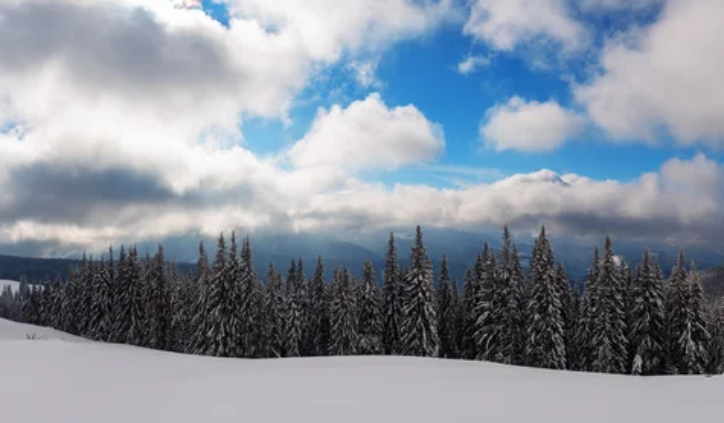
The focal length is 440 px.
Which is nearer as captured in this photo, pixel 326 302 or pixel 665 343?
pixel 665 343

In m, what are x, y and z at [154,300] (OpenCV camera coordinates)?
(-25.74, 11.10, 53.51)

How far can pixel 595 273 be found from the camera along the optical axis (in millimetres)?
40864

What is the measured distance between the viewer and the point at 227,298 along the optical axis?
4360 cm

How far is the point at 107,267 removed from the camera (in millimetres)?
59887

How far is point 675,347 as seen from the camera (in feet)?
127

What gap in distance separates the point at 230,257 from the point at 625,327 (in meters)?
37.8

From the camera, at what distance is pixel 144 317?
177 ft

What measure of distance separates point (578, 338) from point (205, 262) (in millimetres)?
40322

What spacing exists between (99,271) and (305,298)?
29620mm

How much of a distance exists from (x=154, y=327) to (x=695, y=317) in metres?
56.5

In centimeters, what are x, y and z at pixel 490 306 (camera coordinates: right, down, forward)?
(1216, 914, 4200)

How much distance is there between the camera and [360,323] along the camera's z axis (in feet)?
152

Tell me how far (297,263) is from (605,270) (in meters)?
34.9

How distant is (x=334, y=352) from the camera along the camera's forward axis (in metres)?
46.1

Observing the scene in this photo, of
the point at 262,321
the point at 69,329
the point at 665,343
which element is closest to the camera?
the point at 665,343

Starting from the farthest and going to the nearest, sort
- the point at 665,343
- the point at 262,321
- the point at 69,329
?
the point at 69,329 → the point at 262,321 → the point at 665,343

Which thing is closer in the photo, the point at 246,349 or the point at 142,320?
the point at 246,349

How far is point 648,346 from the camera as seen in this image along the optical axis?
125 ft

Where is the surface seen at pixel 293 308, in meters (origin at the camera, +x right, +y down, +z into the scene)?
(-8.01, 11.27, 50.43)

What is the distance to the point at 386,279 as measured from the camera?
47.6m

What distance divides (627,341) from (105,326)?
59.9m

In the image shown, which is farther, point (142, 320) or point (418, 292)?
point (142, 320)
